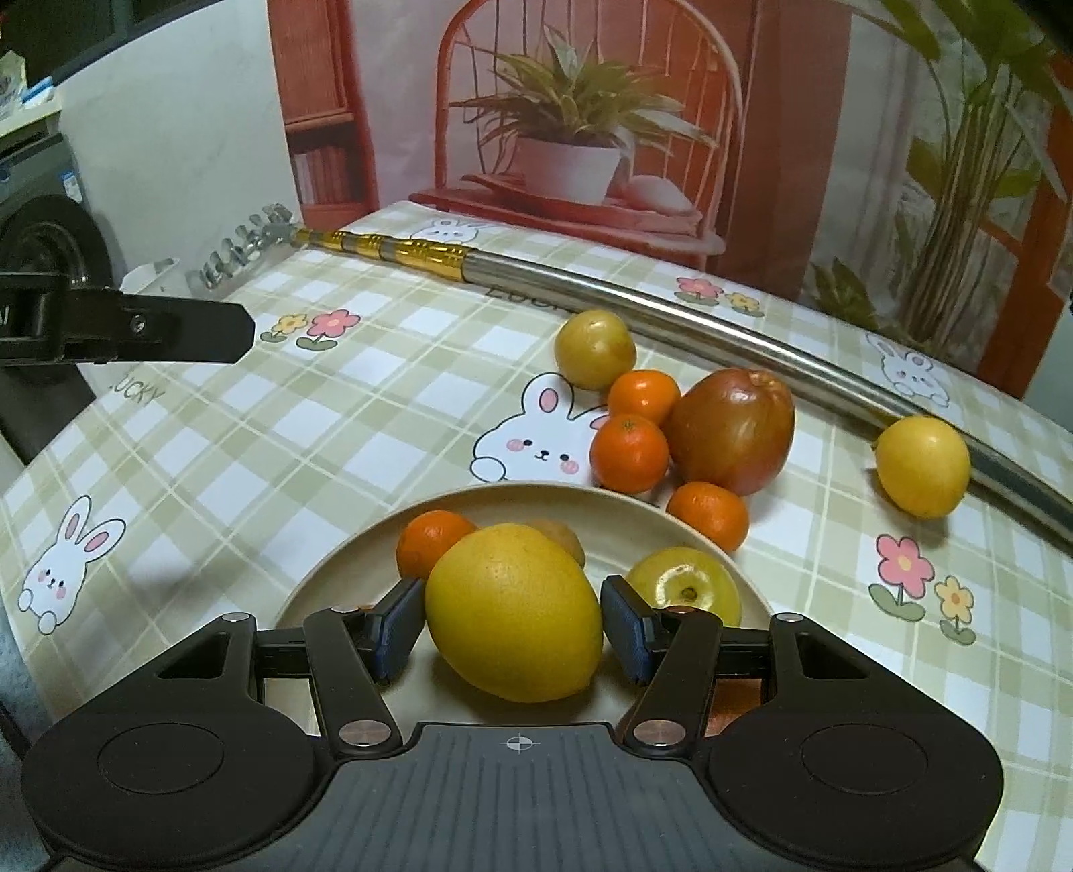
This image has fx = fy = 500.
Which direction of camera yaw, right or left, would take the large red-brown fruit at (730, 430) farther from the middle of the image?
left
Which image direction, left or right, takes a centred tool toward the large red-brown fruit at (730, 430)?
right
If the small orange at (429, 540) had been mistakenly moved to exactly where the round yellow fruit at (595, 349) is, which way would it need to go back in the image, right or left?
left
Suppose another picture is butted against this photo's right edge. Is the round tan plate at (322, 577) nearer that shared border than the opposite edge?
no
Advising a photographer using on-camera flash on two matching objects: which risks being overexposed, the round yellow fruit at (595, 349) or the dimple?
the dimple
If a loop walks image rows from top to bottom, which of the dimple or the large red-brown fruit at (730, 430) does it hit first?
the large red-brown fruit
